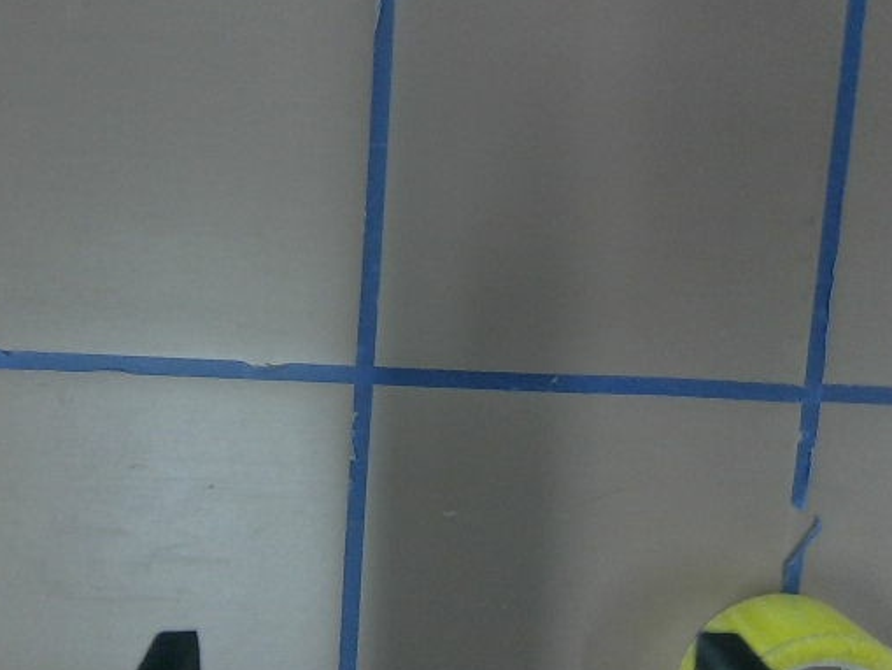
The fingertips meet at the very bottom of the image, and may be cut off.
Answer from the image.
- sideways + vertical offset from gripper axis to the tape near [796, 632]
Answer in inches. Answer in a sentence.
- To center the tape near [796, 632] on the tool axis, the gripper moves 7.7 in to the right and 4.2 in down.
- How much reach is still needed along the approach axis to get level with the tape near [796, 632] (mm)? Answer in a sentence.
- The gripper's remaining advance to be level with the tape near [796, 632] is 238 mm.
